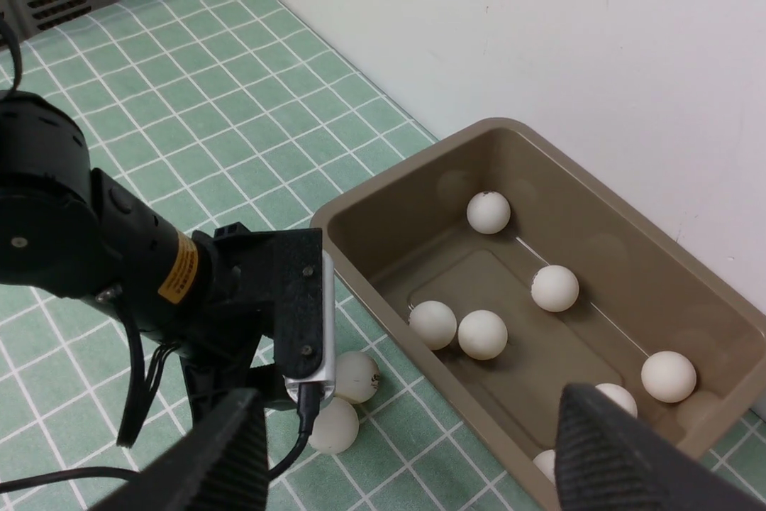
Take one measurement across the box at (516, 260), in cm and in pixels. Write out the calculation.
Physical span ≈ 31.7 cm
Opposite edges: (419, 152), (695, 458)
Apparent span = sqrt((695 - 419)^2 + (458 - 152)^2) = 412 px
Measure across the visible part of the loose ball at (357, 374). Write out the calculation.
Physical span ≈ 4.2 cm
Opposite edges: (356, 404), (359, 351)
Apparent span = sqrt((359 - 356)^2 + (404 - 351)^2) = 53 px
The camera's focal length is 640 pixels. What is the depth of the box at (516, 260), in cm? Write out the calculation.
Depth = focal length * physical span / apparent span = 640 * 31.7 / 412 = 49.2 cm
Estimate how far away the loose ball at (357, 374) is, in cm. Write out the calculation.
Depth = focal length * physical span / apparent span = 640 * 4.2 / 53 = 50.7 cm
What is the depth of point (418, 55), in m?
0.67
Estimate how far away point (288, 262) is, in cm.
35.8
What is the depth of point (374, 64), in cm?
73.7
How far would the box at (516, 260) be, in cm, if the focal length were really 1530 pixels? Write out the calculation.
Depth = focal length * physical span / apparent span = 1530 * 31.7 / 412 = 117.7 cm
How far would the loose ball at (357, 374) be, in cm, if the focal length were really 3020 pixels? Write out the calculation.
Depth = focal length * physical span / apparent span = 3020 * 4.2 / 53 = 239.3 cm
